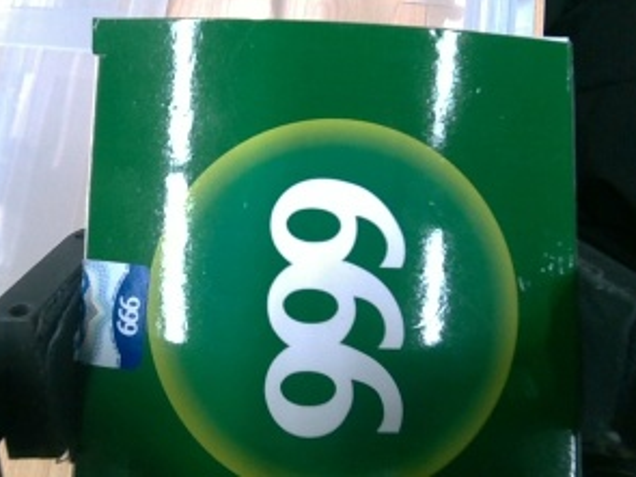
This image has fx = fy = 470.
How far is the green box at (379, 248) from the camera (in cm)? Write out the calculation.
Physical size: about 7.6 cm
Endpoints: (87, 248), (574, 248)
Size in pixels = 574 - 87 = 487 px
Depth = focal length * physical size / size in pixels = 470 * 7.6 / 487 = 7.3 cm
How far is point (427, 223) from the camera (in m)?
0.071
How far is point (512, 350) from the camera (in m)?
0.071
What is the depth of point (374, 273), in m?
0.071
